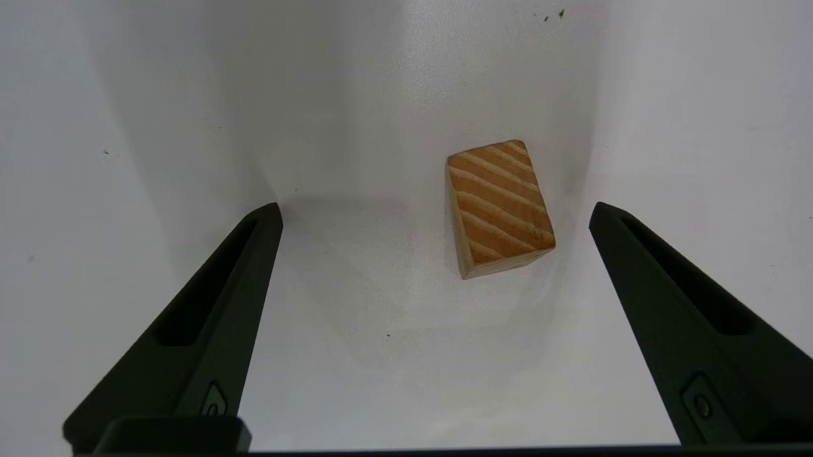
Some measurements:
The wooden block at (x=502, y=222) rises 1.0 inches from the table.
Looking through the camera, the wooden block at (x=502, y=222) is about 4.8 inches away.
